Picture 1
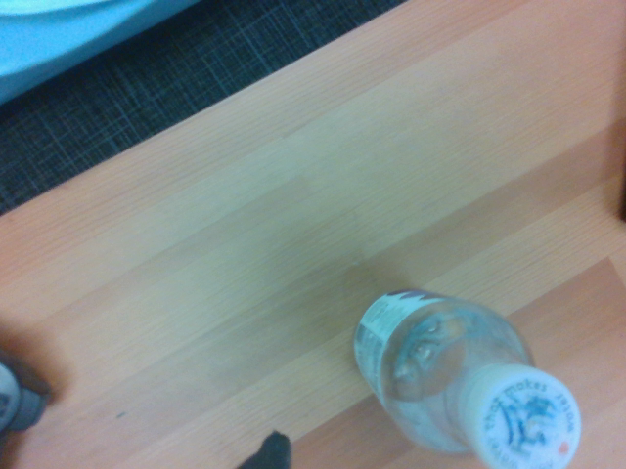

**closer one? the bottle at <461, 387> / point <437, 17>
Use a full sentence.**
Between the bottle at <461, 387> and point <437, 17>, the one more in the foreground is the bottle at <461, 387>.

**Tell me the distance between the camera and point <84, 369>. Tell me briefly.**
The depth of point <84, 369> is 36.2cm.

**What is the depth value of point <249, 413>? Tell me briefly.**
Point <249, 413> appears at a camera distance of 36.7cm.

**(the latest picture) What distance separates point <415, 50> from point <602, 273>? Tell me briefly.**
Between point <415, 50> and point <602, 273>, the distance is 19.1cm.

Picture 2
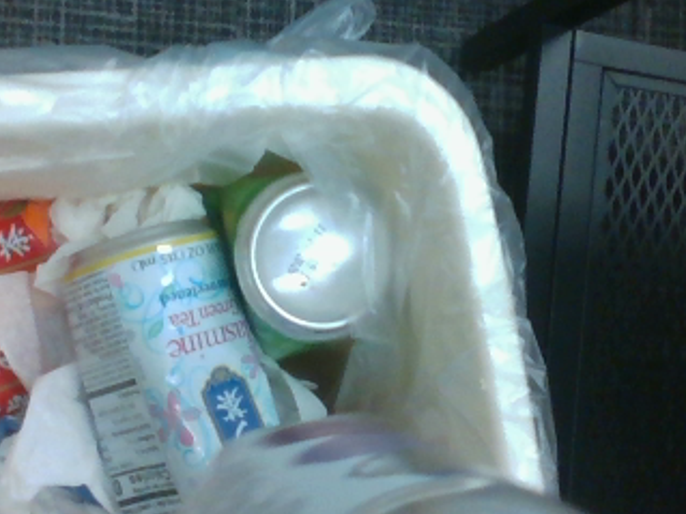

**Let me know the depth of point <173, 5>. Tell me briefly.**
Along the camera's viewing axis, point <173, 5> is 86.3cm out.

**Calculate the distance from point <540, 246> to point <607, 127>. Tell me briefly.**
Measured point to point, point <540, 246> and point <607, 127> are 9.7cm apart.

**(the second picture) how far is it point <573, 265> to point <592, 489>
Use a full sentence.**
In the real scene, point <573, 265> and point <592, 489> are separated by 15.0cm, point to point.

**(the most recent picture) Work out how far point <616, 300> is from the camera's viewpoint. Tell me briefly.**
Point <616, 300> has a depth from the camera of 90.6cm.

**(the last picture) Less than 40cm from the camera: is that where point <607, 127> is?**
no

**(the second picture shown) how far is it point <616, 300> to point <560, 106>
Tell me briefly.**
The 3D distance between point <616, 300> and point <560, 106> comes to 13.9cm.

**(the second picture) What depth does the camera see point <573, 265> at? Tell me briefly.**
The distance from the camera to point <573, 265> is 89.9cm.

